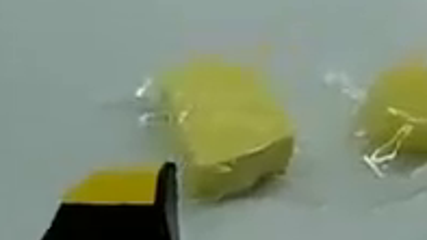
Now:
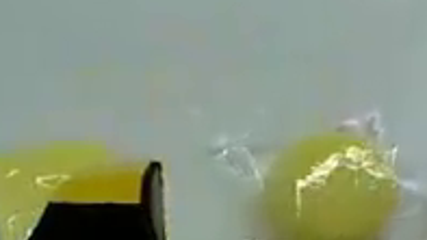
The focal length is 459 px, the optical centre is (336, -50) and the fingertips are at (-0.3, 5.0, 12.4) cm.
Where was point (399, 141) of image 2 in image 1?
out of view
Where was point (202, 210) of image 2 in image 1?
[321, 122]
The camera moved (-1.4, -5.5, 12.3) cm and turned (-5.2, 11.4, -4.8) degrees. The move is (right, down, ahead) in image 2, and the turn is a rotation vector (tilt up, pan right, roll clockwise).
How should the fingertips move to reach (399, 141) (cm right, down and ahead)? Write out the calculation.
Same point in image 1: out of view, so can't triangulate
Estimated depth ~ 35.5 cm
Right of the camera ~ 5.3 cm
Down from the camera ~ 15.9 cm
From the fingertips = (right, down, depth) - fingertips = (5.3, 15.9, 35.5) - (-0.3, 5.0, 12.4) = (5.6, 10.9, 23.1) cm
Between the fingers? no
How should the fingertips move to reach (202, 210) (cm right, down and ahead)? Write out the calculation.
Same point in image 1: (321, 122)
Lens distortion: too large to triangulate
Estimated depth ~ 23.0 cm
Right of the camera ~ -7.8 cm
Down from the camera ~ 15.3 cm
From the fingertips = (right, down, depth) - fingertips = (-7.8, 15.3, 23.0) - (-0.3, 5.0, 12.4) = (-7.5, 10.3, 10.6) cm
Between the fingers? no
